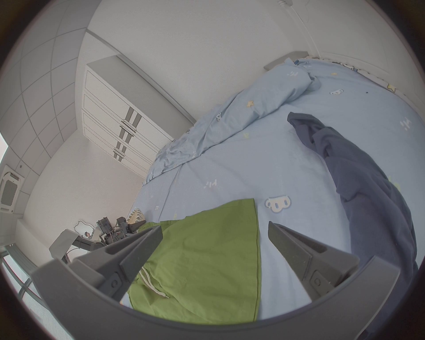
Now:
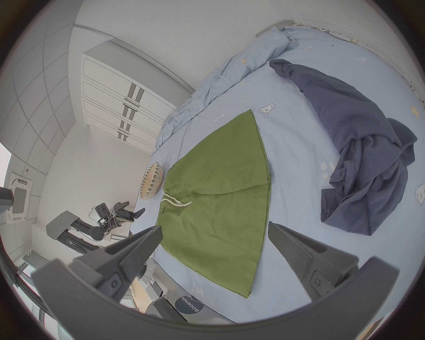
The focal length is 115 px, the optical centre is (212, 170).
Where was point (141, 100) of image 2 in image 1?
[138, 126]
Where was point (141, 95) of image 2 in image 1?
[138, 121]
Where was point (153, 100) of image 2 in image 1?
[149, 128]
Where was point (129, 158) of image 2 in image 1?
[122, 179]
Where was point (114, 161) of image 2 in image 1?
[107, 179]
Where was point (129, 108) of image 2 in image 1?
[125, 131]
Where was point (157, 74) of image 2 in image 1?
[158, 99]
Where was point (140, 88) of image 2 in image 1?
[138, 114]
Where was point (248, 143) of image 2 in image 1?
[240, 261]
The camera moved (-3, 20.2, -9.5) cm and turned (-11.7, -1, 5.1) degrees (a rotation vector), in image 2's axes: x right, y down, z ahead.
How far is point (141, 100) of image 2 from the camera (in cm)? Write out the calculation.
Match in image 1: (138, 126)
Lens distortion: too large to triangulate
Depth by eye ≈ 118.8 cm
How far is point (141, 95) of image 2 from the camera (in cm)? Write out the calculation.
Match in image 1: (138, 121)
Lens distortion: too large to triangulate
Depth by eye ≈ 112.7 cm
